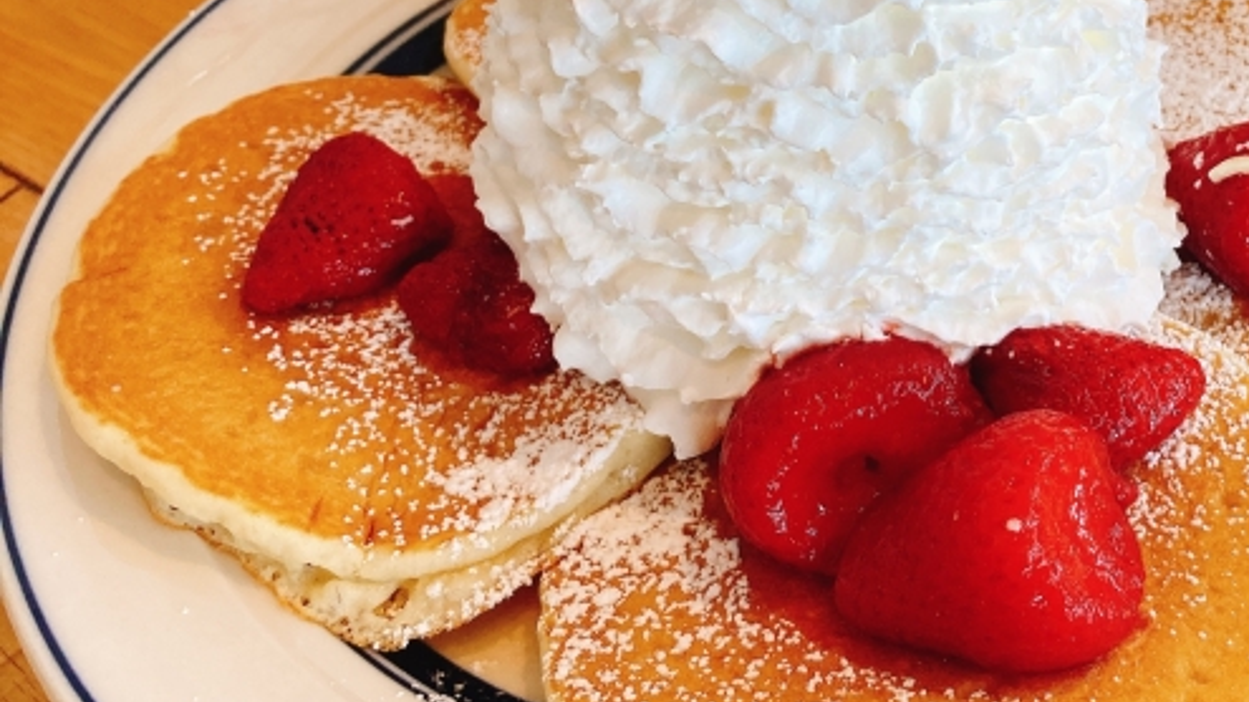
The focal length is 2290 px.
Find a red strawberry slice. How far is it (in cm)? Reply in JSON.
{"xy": [1000, 551], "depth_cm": 31.2}
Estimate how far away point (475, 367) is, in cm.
37.8
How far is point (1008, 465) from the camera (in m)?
0.317
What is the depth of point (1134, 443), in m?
0.348
